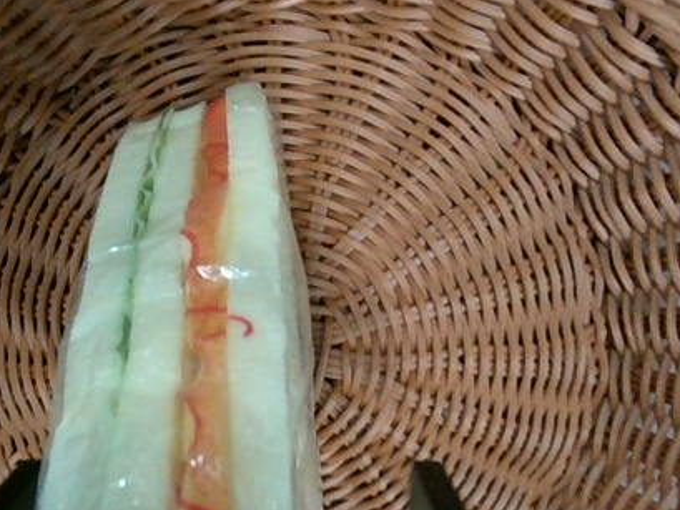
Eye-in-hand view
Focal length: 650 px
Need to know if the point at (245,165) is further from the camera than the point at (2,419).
no
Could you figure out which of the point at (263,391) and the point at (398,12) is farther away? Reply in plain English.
The point at (398,12) is further away.
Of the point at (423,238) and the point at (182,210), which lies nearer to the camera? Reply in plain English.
The point at (182,210), by the look of it.
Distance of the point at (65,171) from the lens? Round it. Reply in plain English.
21 centimeters or so.
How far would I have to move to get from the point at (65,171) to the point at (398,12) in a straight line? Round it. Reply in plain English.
Straight line: 12 centimeters.
